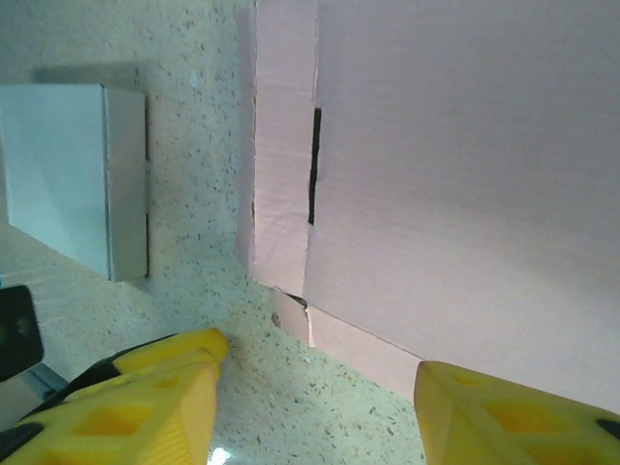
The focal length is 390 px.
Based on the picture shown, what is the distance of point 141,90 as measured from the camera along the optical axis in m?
0.27

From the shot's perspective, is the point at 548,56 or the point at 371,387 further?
the point at 371,387

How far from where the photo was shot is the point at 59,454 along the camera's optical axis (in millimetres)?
59

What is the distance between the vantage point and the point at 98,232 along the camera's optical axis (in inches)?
10.52

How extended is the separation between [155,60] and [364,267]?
0.20m

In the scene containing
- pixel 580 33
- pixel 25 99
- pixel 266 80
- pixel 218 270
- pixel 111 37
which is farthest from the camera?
pixel 25 99

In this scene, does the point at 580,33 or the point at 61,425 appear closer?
the point at 61,425

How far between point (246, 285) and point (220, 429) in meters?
0.11

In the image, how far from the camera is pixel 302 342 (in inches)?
8.10

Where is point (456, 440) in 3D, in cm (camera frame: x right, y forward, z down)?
(2.6, 6.9, 3.7)

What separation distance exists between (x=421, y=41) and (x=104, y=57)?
0.820 ft

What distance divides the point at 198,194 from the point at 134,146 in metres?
0.06

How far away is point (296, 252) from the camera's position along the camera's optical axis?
20.0cm

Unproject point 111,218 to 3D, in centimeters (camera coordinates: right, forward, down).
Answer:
(-13.2, 25.8, -0.9)

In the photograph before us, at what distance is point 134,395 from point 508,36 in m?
0.15

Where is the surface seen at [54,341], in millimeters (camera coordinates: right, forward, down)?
(-294, 439, 125)

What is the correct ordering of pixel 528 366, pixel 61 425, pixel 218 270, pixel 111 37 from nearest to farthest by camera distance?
pixel 61 425 < pixel 528 366 < pixel 218 270 < pixel 111 37

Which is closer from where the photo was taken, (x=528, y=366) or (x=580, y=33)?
(x=580, y=33)

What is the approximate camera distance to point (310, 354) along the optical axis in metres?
0.20

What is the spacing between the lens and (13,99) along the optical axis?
330 millimetres

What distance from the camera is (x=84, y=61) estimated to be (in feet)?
1.02

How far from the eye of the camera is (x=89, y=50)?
0.30 metres

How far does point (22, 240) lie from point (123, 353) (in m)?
0.34
